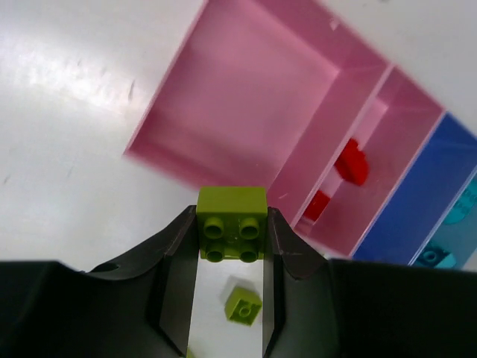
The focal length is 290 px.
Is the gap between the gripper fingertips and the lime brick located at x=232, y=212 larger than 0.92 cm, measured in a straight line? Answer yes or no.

Yes

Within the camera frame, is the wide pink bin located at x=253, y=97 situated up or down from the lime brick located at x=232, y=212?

Up

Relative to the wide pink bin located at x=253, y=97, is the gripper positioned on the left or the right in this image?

Left

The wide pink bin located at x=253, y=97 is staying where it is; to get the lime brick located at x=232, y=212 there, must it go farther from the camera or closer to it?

Farther

